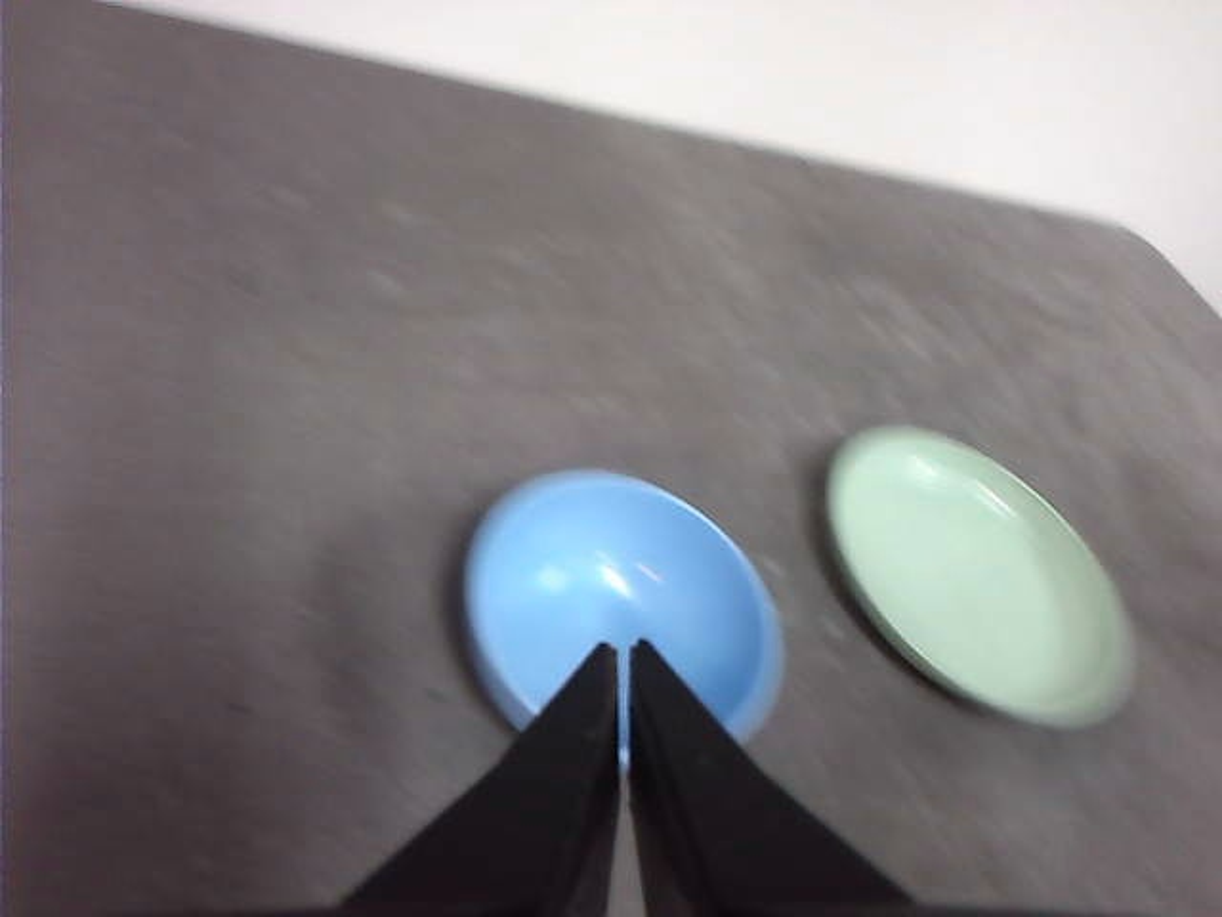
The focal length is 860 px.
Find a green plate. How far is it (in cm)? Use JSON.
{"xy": [978, 575], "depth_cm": 53.6}
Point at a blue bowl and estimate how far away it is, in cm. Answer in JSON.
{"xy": [621, 602], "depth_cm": 40.9}
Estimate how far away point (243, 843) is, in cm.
30.0
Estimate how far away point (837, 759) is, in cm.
41.7
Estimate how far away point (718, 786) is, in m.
0.08
